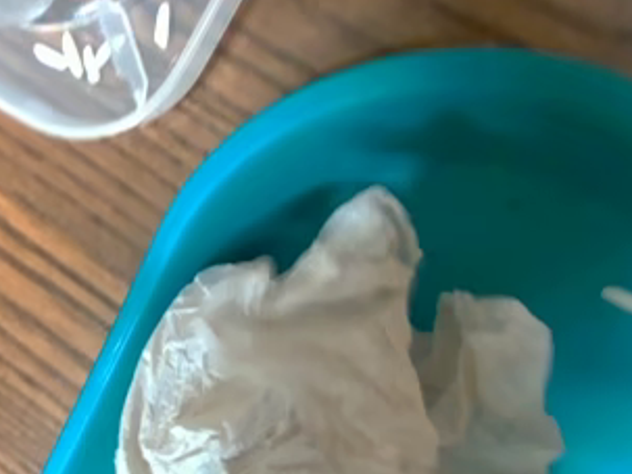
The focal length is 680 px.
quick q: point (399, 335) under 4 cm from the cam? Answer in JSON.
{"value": false}
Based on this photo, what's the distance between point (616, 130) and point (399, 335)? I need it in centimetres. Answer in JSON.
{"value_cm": 3.6}
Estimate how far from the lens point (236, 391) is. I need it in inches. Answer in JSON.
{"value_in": 3.5}
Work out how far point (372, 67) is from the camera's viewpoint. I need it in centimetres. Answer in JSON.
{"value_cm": 8.7}
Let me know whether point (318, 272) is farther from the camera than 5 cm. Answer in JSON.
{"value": true}
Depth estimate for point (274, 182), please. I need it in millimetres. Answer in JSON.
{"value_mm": 100}
